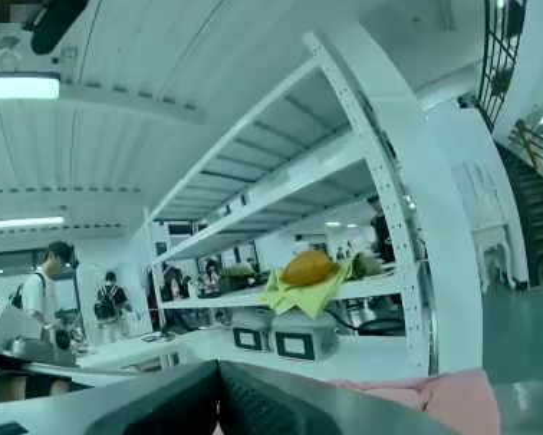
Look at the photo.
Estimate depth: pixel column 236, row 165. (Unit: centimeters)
143.7 cm
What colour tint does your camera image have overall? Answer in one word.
Teal
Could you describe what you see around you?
I'm in a large indoor space with a white ceiling and strip lights, facing a white metal shelving unit that holds various items. Several people are around, including one in a cap and light top on the left, and there is a staircase on the right. My own dark gripper shows at the bottom of the view.
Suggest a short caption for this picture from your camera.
White shelving in a busy workspace
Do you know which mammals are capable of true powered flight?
Bats
